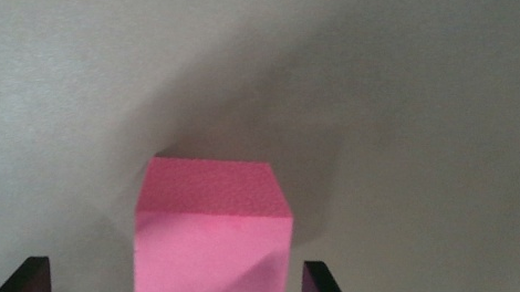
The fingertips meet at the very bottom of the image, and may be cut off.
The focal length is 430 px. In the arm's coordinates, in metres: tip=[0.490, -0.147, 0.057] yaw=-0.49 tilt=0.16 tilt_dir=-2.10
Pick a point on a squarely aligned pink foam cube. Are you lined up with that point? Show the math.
Squarely aligned pink foam cube: pixel (214, 218)
Going straight down, the gripper lands at: (177, 274)
Offset right in the picture ≈ 0.015 m
Offset up in the picture ≈ 0.025 m
Picture right, in the arm's axes = (cos(yaw), sin(yaw)) = (cos(-0.49), sin(-0.49)) = (0.882, -0.471)
Picture up, in the arm's axes = (-sin(yaw), cos(yaw)) = (0.471, 0.882)
Move = offset right * picture right + offset up * picture up = 0.015 * (0.882, -0.471) + 0.025 * (0.471, 0.882) = (0.025, 0.015) m
Target = tip + move = (0.490, -0.147) + (0.025, 0.015) = (0.515, -0.132) m
Length of the move = sqrt(0.025^2 + 0.015^2) = 0.029 m
Lined up (within 0.02 m)? 0.029 >= 0.02, so no
